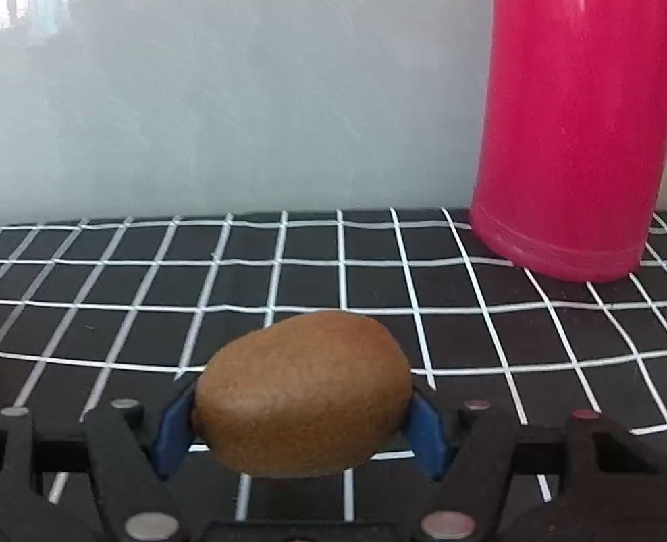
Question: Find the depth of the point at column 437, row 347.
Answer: I'd estimate 24.6 centimetres.

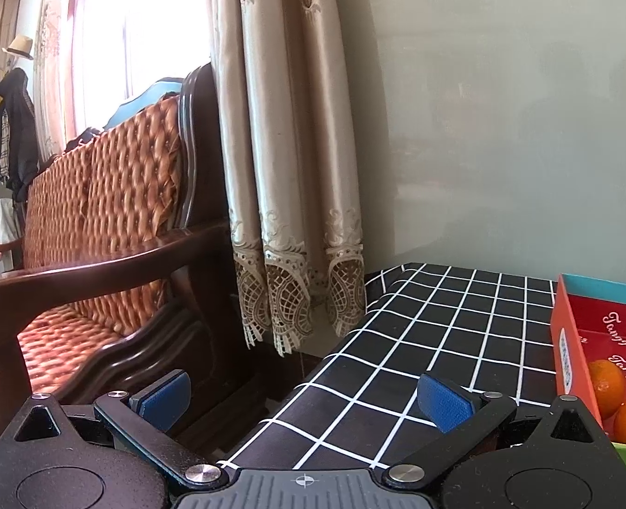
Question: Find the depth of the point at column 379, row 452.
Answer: I'd estimate 18.4 centimetres.

